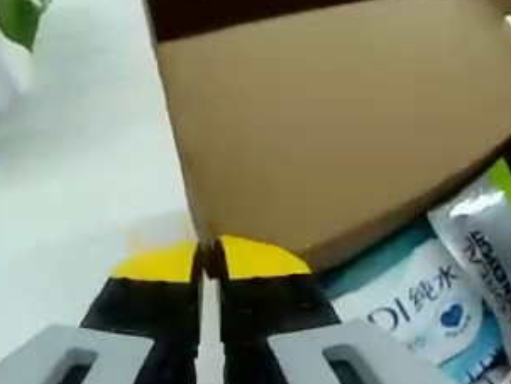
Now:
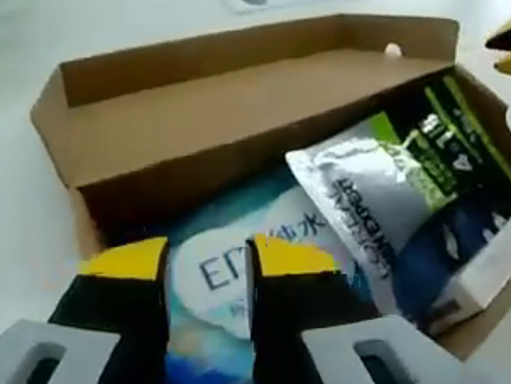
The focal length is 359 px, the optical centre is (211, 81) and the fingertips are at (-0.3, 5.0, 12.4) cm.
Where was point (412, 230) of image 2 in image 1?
out of view
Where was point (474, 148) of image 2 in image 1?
out of view
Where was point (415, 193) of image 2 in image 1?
out of view
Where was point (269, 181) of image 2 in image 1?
[405, 236]
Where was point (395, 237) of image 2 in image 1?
out of view
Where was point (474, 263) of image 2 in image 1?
out of view
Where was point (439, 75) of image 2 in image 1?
out of view
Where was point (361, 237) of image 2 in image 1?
[492, 286]
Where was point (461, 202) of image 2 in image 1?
out of view
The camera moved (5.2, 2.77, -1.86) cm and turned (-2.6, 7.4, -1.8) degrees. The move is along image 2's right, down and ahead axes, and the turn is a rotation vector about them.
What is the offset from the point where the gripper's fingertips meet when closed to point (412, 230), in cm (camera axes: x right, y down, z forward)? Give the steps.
In image 1: out of view, so can't triangulate
Depth by eye ~ 16.5 cm
Right of the camera ~ 11.3 cm
Down from the camera ~ 8.3 cm
From the fingertips = (right, down, depth) - fingertips = (11.3, 8.3, 16.5) - (-0.3, 5.0, 12.4) = (11.6, 3.3, 4.1) cm
Is that point where the fingertips would close? no
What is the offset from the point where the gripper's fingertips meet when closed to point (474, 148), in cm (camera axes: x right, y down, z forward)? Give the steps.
In image 1: out of view, so can't triangulate
Depth by eye ~ 20.3 cm
Right of the camera ~ 18.9 cm
Down from the camera ~ 4.8 cm
From the fingertips = (right, down, depth) - fingertips = (18.9, 4.8, 20.3) - (-0.3, 5.0, 12.4) = (19.2, -0.2, 7.9) cm
Is that point where the fingertips would close? no
